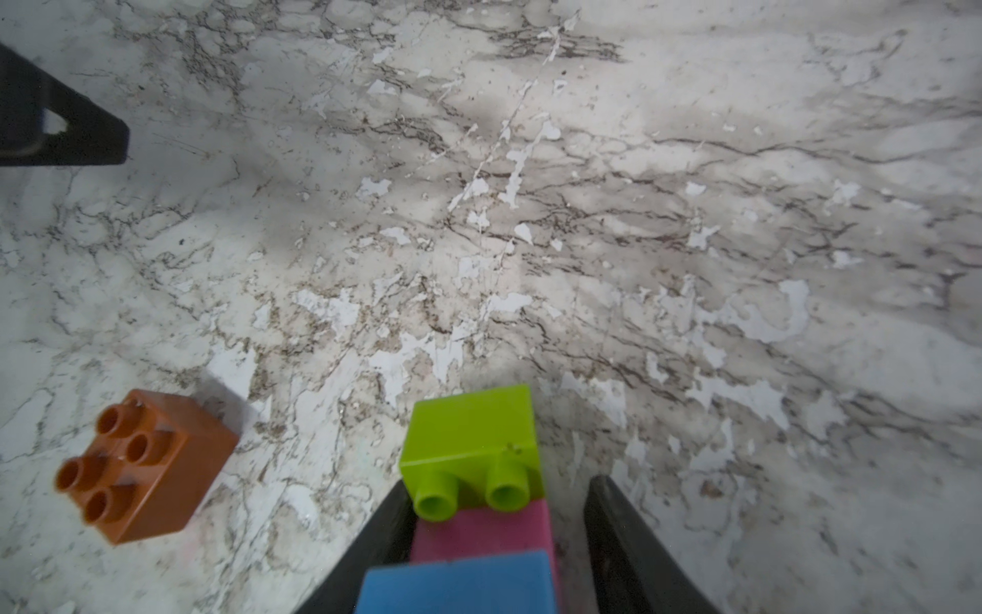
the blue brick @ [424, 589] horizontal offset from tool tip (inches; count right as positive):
-0.5
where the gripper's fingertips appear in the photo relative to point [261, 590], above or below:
above
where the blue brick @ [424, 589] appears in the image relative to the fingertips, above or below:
below
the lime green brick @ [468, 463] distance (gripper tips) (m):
0.022
